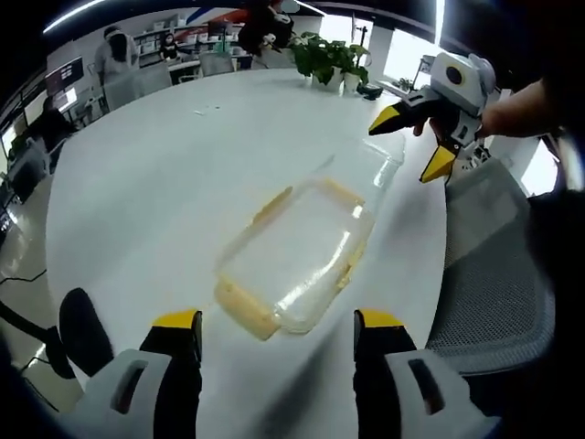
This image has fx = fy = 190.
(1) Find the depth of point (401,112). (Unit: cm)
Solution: ~17.9cm
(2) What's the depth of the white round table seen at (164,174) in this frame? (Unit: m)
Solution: ~0.253m
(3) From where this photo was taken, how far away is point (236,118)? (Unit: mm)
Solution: ~396mm
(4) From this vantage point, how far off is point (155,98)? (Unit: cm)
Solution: ~56.3cm
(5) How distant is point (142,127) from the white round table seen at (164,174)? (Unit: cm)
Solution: ~29.1cm
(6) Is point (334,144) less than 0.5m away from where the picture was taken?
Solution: yep
